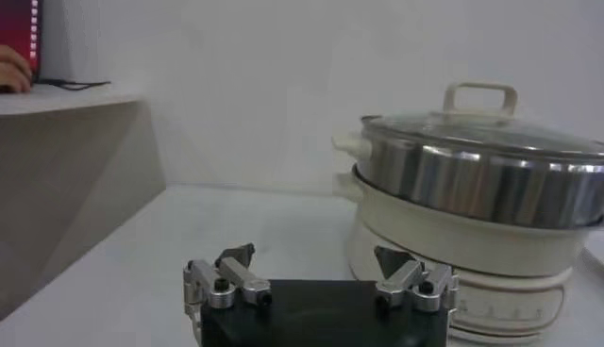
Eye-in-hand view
distance camera to the covered steamer located at (471, 178) - 0.284 m
the spot at pixel (400, 214) camera range - 0.335 m
farther from lens, the spot at pixel (365, 161) or the spot at pixel (199, 116) - the spot at pixel (199, 116)
point-to-point distance the spot at pixel (536, 227)–the covered steamer located at (471, 178) - 0.070 m
nearer of the spot at pixel (176, 300) and the spot at pixel (204, 20) - the spot at pixel (176, 300)
deeper object, the spot at pixel (536, 227) vs the spot at pixel (502, 74) - the spot at pixel (502, 74)
the spot at pixel (400, 214) to the spot at pixel (204, 20) dist - 0.583 m
Distance (the spot at pixel (199, 116), the spot at pixel (502, 74)) - 0.681 m
